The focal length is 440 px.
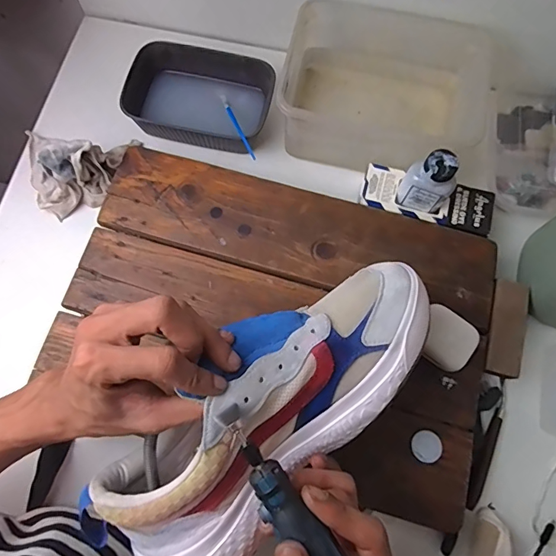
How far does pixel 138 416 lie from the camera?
0.931ft

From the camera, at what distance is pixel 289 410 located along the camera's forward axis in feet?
1.007

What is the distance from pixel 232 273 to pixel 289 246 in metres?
0.066

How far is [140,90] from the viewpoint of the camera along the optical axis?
1.708 feet

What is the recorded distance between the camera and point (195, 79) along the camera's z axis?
0.539 m

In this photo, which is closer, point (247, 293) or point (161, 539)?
point (161, 539)

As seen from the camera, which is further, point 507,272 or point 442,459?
point 507,272

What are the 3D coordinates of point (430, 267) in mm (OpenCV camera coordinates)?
(154, -11, 456)

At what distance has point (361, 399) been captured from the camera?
1.054 feet

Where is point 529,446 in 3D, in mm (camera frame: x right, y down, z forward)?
(250, 168, 457)

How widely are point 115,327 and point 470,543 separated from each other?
38.5 centimetres

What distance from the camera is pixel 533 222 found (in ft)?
1.653

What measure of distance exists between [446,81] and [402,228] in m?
0.205

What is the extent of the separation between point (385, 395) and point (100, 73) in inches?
21.86

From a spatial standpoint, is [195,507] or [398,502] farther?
[398,502]

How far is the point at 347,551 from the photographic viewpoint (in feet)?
0.947

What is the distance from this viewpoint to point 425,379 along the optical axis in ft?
1.411

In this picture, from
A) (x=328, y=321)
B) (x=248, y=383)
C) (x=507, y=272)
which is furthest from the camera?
(x=507, y=272)

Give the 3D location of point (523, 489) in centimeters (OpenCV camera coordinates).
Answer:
(23.8, 20.6, 44.6)

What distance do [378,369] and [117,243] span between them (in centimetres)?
29.5

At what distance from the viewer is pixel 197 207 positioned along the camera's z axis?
0.469 m

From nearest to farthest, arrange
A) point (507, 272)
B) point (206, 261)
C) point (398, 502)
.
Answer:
point (398, 502), point (206, 261), point (507, 272)

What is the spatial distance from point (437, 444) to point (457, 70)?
42.0cm
